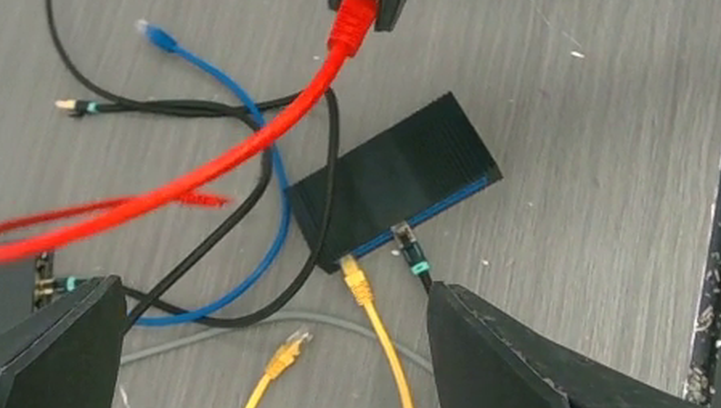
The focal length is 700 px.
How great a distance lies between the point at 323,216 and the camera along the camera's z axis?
0.486 m

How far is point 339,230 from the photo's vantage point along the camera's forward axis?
0.487 m

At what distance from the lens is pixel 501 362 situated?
0.101 metres

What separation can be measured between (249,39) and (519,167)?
0.249 meters

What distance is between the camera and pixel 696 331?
0.436 metres

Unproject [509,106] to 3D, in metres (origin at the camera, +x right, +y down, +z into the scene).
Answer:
(0.103, -0.069, 0.504)

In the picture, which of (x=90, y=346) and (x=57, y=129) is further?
(x=57, y=129)

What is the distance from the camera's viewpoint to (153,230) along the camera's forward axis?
0.558 meters

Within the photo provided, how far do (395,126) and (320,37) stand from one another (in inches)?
4.64

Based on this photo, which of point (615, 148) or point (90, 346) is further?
point (615, 148)

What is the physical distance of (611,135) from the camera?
481mm

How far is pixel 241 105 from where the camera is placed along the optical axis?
0.564 m

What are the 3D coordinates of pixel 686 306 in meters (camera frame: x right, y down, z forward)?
(0.195, 0.062, 0.441)

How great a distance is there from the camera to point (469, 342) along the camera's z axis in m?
0.119

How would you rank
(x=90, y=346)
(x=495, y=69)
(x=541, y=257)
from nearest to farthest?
(x=90, y=346) → (x=541, y=257) → (x=495, y=69)

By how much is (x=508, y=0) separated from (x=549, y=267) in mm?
200

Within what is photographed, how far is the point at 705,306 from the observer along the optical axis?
1.438 feet

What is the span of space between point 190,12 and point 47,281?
26.7 cm

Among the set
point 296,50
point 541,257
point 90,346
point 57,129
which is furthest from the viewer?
point 57,129

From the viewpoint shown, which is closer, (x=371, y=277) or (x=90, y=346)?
(x=90, y=346)

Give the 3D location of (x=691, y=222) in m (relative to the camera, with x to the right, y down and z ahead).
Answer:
(0.203, 0.012, 0.453)

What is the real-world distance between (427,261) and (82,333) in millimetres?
385

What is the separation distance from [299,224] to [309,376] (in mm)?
109
